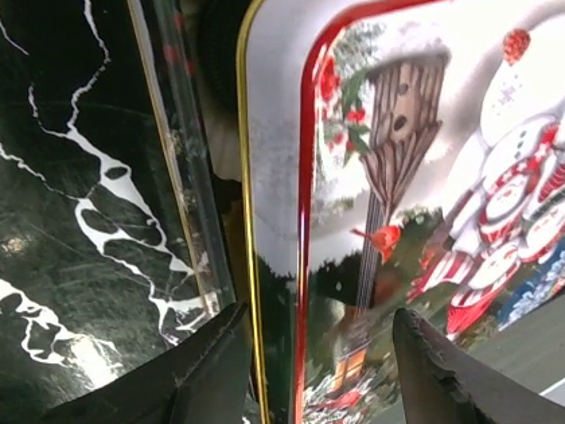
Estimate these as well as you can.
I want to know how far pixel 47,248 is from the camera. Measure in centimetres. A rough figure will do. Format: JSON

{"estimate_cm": 19}

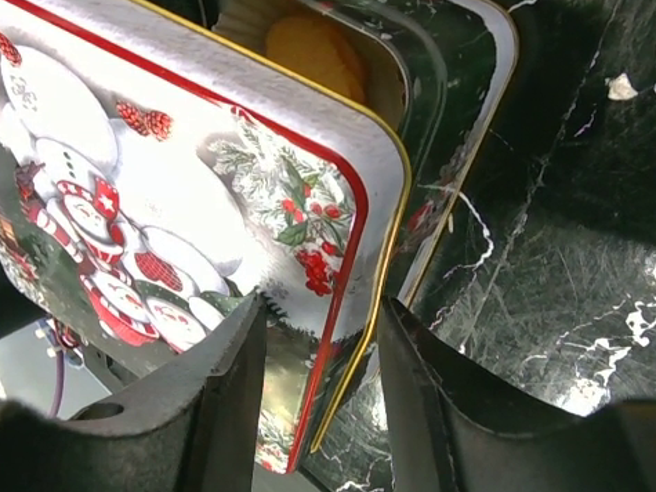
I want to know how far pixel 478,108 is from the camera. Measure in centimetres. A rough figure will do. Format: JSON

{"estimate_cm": 14}

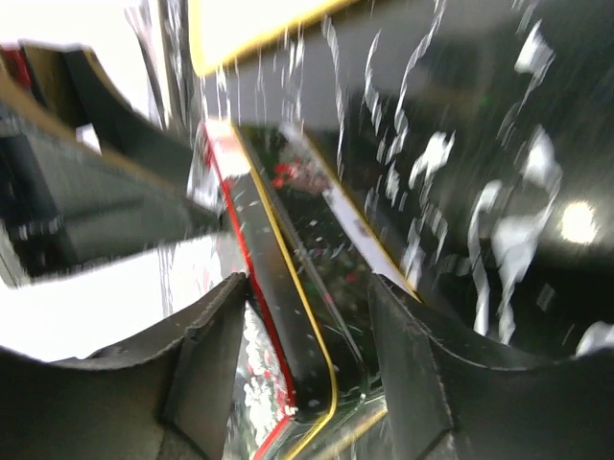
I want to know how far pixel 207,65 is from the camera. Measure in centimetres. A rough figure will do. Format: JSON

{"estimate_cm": 34}

